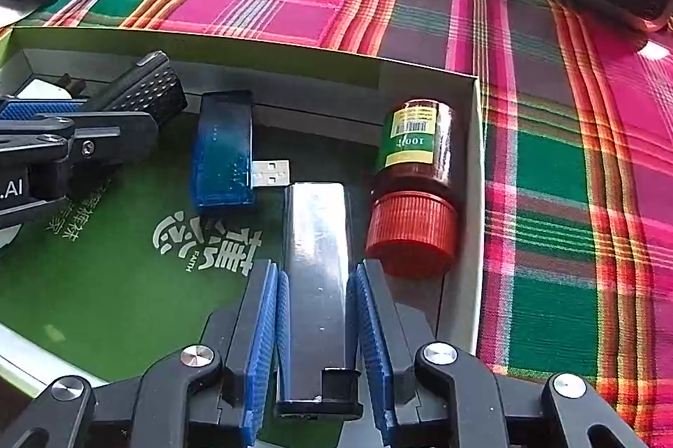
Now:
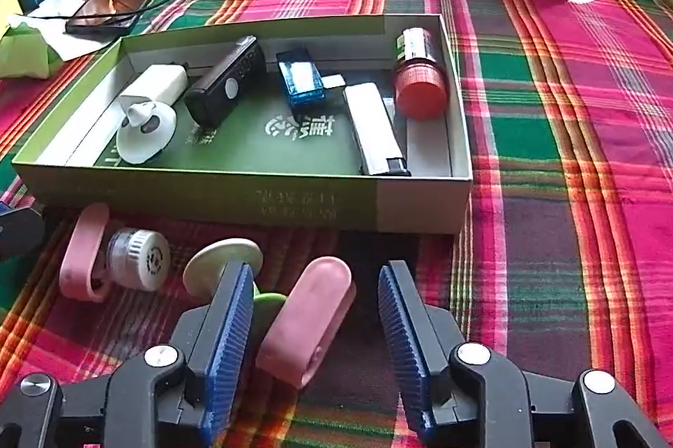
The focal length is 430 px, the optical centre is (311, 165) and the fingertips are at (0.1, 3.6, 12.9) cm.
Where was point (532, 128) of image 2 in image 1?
[570, 307]
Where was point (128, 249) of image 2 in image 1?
out of view
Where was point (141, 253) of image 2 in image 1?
out of view
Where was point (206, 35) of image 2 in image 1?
[113, 41]
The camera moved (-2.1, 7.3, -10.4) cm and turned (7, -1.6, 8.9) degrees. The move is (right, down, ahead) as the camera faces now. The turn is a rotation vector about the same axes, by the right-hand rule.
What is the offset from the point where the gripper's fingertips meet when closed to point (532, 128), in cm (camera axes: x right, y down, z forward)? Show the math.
Same point in image 1: (570, 307)
Lens distortion: too large to triangulate
Depth ≈ 22.4 cm
Right of the camera ≈ 12.8 cm
Down from the camera ≈ -2.1 cm
Offset = (right, down, depth) - fingertips = (12.8, -2.1, 22.4) - (0.1, 3.6, 12.9) = (12.7, -5.7, 9.5) cm
Between the fingers? no
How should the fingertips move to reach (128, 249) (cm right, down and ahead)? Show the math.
Same point in image 1: out of view, so can't triangulate
Depth ≈ 16.7 cm
Right of the camera ≈ -7.7 cm
Down from the camera ≈ 3.5 cm
Offset = (right, down, depth) - fingertips = (-7.7, 3.5, 16.7) - (0.1, 3.6, 12.9) = (-7.8, -0.1, 3.8) cm
Between the fingers? no
